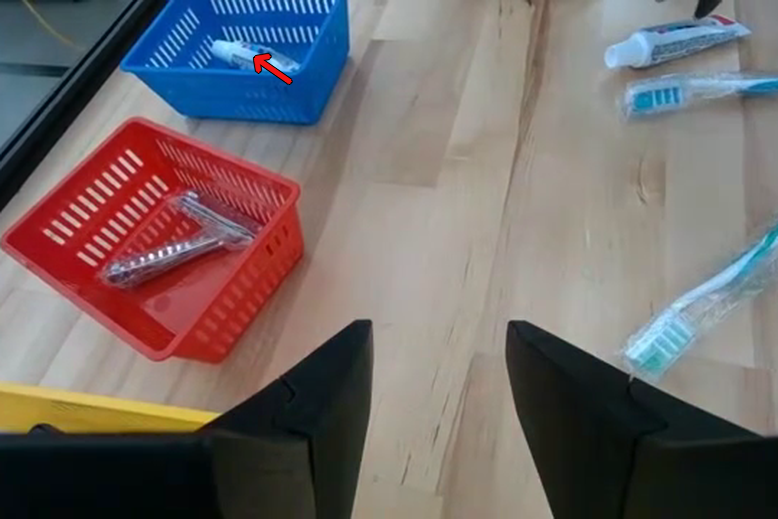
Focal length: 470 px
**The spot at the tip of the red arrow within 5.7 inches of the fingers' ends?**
No.

